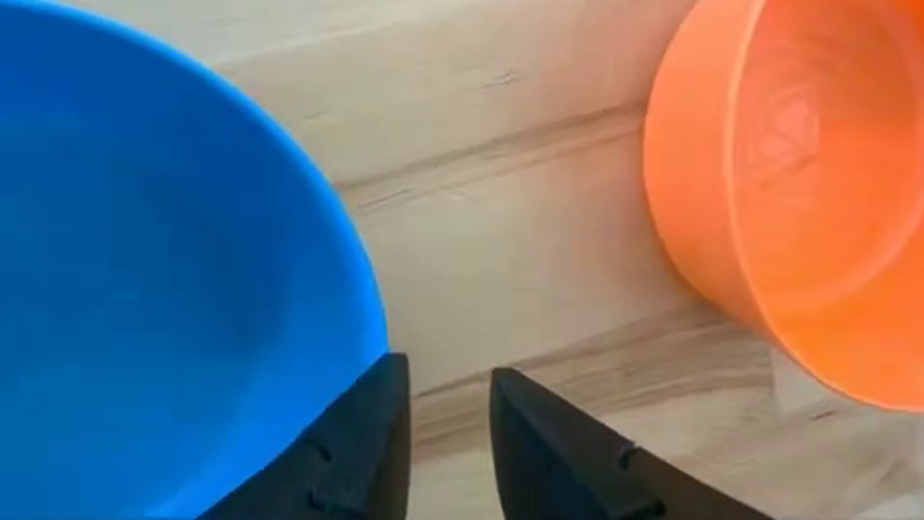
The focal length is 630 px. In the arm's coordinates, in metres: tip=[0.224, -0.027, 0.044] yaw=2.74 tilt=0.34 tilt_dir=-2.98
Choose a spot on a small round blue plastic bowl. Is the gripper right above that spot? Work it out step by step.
Small round blue plastic bowl: pixel (24, 260)
Going straight down, the gripper lands at: (381, 330)
Gap right in the picture ≈ -0.078 m
Gap up in the picture ≈ 0.019 m
Picture right, in the arm's axes = (cos(yaw), sin(yaw)) = (cos(2.74), sin(2.74)) = (-0.920, 0.391)
Picture up, in the arm's axes = (-sin(yaw), cos(yaw)) = (-0.391, -0.920)
Move = gap right · picture right + gap up · picture up = -0.078 · (-0.920, 0.391) + 0.019 · (-0.391, -0.920) = (0.064, -0.048) m
Goal = tip + move = (0.224, -0.027) + (0.064, -0.048) = (0.288, -0.075) m
Length of the move = √(0.064² + (-0.048)²) = 0.080 m
Lined up (within 0.02 m)? 0.080 ≥ 0.02, so no
